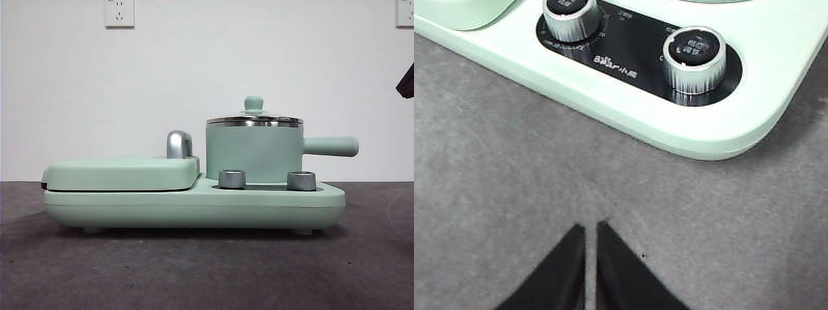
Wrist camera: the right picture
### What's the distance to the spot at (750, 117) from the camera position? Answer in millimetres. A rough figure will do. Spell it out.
two hundred forty-eight millimetres

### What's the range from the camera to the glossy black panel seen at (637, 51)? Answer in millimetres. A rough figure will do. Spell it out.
two hundred seventy-nine millimetres

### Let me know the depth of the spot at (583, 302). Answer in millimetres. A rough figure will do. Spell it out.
one hundred fourteen millimetres

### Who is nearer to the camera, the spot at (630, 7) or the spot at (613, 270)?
the spot at (613, 270)

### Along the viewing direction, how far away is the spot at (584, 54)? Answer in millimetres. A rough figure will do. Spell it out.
two hundred eighty-four millimetres

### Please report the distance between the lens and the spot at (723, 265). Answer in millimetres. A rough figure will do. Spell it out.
two hundred sixty-seven millimetres

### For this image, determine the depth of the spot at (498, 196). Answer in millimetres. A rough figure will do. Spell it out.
three hundred six millimetres

